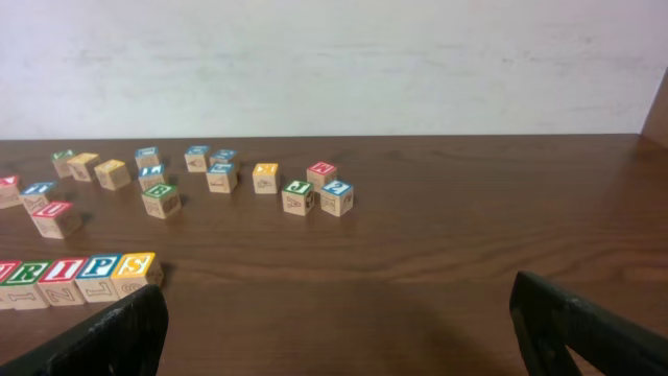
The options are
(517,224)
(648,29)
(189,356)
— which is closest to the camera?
(189,356)

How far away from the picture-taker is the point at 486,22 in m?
0.530

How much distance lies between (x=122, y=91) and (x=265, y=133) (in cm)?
25.6

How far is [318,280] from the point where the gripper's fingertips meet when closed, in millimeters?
236

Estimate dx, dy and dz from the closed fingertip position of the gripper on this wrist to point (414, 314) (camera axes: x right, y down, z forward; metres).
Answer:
(0.072, 0.075, 0.193)

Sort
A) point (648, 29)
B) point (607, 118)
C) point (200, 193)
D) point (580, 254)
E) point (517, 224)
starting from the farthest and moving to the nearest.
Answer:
point (607, 118), point (648, 29), point (200, 193), point (517, 224), point (580, 254)

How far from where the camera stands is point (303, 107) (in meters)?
0.599

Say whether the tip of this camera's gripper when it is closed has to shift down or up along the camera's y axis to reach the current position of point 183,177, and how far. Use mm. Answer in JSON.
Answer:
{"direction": "up", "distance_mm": 48}

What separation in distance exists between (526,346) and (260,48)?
559 mm

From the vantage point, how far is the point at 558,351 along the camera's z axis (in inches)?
3.16

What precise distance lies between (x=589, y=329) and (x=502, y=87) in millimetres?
603

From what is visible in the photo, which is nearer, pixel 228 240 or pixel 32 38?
pixel 228 240

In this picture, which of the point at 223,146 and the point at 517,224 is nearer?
the point at 517,224

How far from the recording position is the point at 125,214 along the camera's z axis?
0.421 metres

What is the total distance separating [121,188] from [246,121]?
0.762 feet

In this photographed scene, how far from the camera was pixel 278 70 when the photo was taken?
56.8 cm

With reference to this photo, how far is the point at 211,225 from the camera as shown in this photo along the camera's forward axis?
0.399m

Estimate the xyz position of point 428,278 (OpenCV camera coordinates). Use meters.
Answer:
(0.093, 0.088, 0.323)

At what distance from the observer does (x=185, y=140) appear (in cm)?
61.6

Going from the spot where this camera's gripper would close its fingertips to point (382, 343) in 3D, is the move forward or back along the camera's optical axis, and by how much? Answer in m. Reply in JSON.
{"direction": "forward", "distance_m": 0.172}

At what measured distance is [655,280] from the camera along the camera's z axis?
31.5 cm

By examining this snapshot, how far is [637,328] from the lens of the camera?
0.063m

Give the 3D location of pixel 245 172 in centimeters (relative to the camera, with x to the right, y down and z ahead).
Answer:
(-12.7, -2.0, 50.7)

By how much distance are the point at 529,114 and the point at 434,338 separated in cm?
50.1

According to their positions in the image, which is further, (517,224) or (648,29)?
(648,29)

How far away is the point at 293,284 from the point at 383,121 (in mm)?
383

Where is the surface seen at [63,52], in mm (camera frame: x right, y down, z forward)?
(-443, -221, 555)
